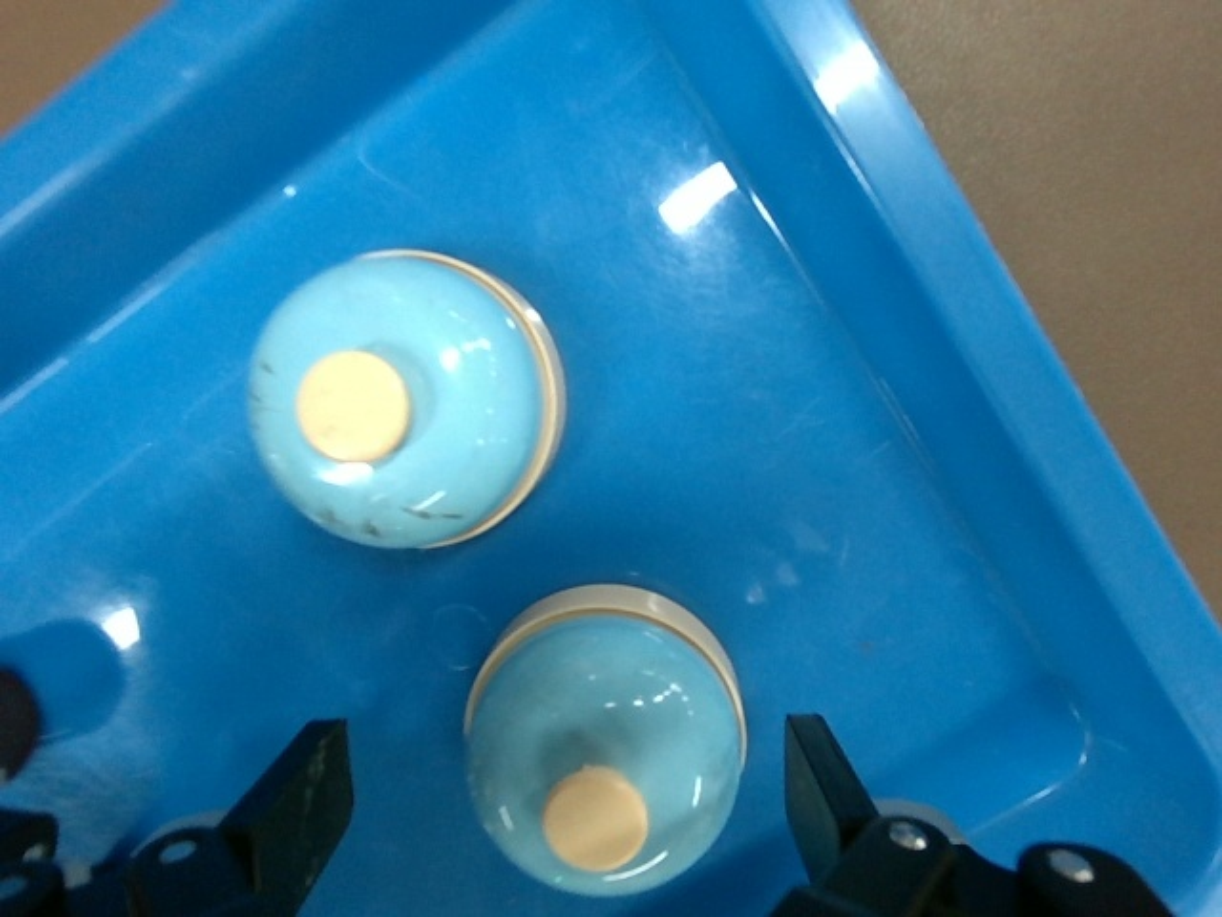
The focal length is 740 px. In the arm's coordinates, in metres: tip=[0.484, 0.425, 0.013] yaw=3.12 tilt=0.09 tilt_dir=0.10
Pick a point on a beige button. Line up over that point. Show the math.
Beige button: at (354, 405)
Where the gripper would land: (566, 730)
Error right in the image ≈ -0.032 m
Error up in the image ≈ 0.073 m
Image right, in the arm's axes = (cos(yaw), sin(yaw)) = (cos(3.12), sin(3.12)) = (-1.000, 0.022)
Image up, in the arm's axes = (-sin(yaw), cos(yaw)) = (-0.022, -1.000)
Move = error right · image right + error up · image up = -0.032 · (-1.000, 0.022) + 0.073 · (-0.022, -1.000) = (0.030, -0.074) m
New position = tip + move = (0.484, 0.425) + (0.030, -0.074) = (0.514, 0.351) m
Length of the move = √(0.030² + (-0.074)²) = 0.080 m
Lined up before the move (within 0.02 m)? 0.080 ≥ 0.02, so no
